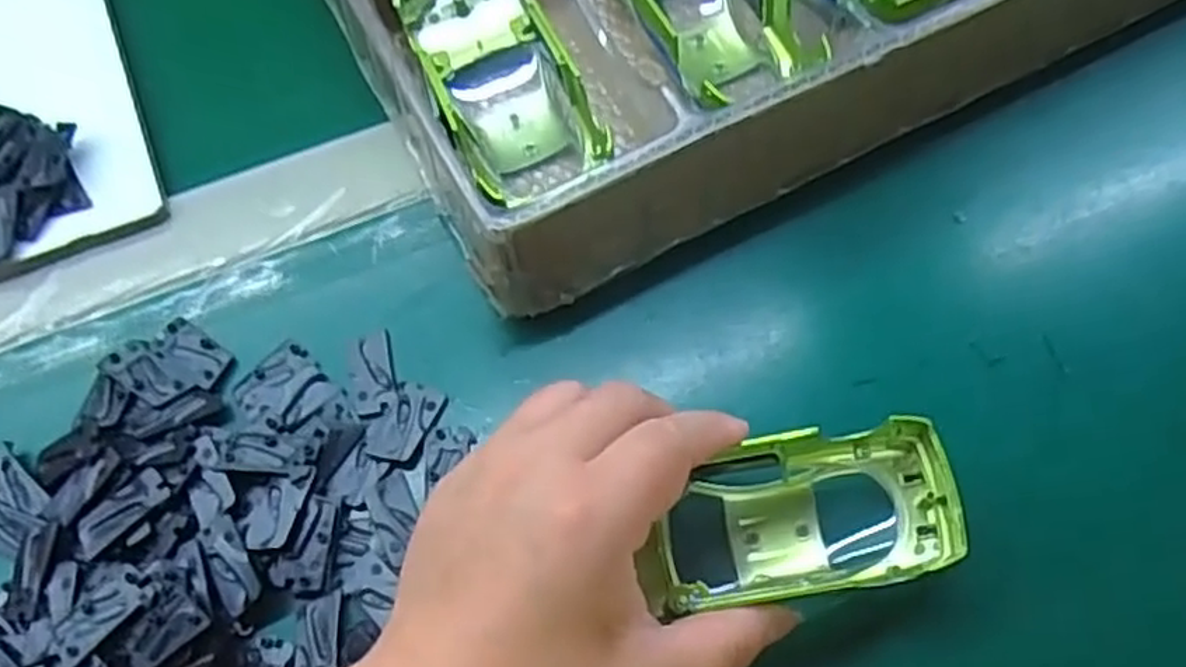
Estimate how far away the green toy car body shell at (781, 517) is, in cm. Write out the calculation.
Endpoints: (637, 555), (962, 503)
True span ≈ 11.2 cm
Span in pixels = sqrt((962 - 637)^2 + (555 - 503)^2) = 329 px
Focal length ≈ 910 px
Distance from the camera = focal length * true span / span in pixels = 910 * 11.2 / 329 = 31.0 cm
